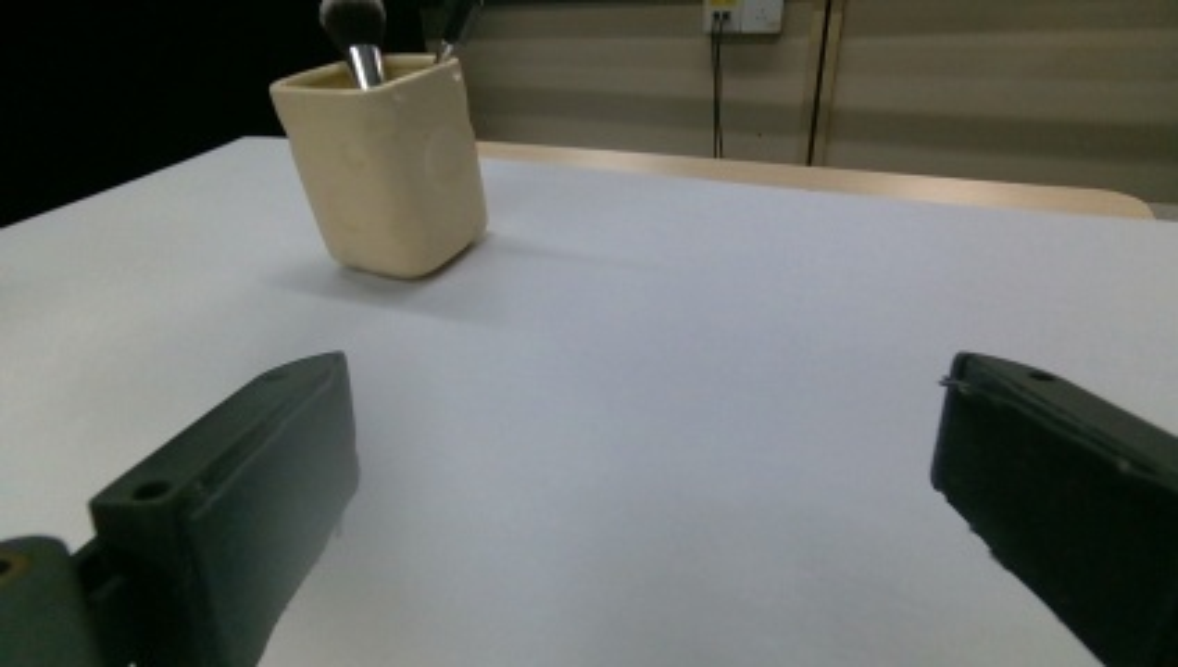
**To turn away from the cream square cup located at 382,140, should the wrist camera pan left or right?**
right

**Within the frame, could more equal-width items be lined up side by side to the right of the small brush located at 365,37 than to its left?**
yes

